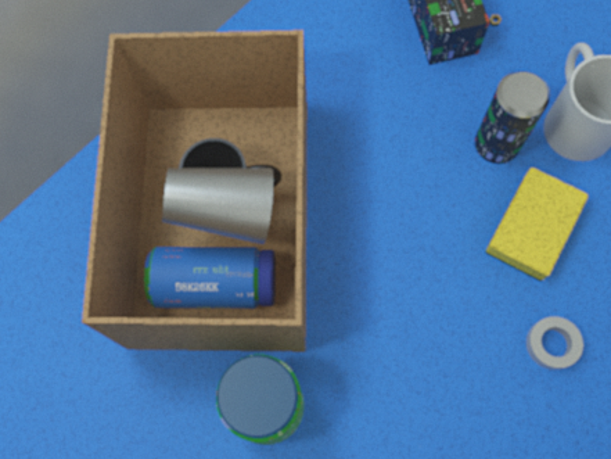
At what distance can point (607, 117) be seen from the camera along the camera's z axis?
0.918 meters

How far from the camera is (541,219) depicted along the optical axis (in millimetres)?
855

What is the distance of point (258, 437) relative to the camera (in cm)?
70.4

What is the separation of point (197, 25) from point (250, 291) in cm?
67.5

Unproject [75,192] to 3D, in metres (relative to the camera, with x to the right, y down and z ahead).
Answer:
(-0.277, -0.045, 0.912)

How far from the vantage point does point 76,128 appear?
4.134 ft

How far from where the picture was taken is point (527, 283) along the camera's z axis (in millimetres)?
867

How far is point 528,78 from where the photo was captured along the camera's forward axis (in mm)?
792

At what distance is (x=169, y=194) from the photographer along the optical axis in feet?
2.401

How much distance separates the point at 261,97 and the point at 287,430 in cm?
39.2

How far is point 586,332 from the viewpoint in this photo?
850mm

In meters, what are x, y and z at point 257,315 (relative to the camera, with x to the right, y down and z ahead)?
(-0.054, 0.096, 0.860)

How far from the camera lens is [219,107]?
0.934 metres

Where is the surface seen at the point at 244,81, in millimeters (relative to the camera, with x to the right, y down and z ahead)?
(-69, -169, 869)

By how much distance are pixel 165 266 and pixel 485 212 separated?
368 millimetres

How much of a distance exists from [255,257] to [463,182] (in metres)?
0.265
